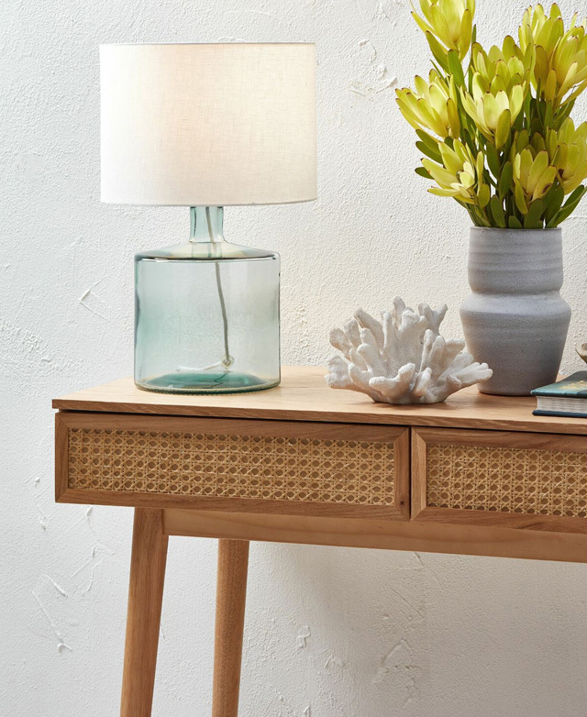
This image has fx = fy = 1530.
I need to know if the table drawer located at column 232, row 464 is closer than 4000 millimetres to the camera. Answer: Yes
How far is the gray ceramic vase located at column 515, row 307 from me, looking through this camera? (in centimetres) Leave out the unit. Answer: 218
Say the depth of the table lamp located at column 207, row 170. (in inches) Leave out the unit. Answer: 84
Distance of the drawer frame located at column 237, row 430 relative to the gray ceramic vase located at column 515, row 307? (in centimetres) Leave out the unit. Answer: 44
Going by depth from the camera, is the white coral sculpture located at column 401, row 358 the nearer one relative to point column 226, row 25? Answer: Yes
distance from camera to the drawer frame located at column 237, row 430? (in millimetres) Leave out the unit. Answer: 2105
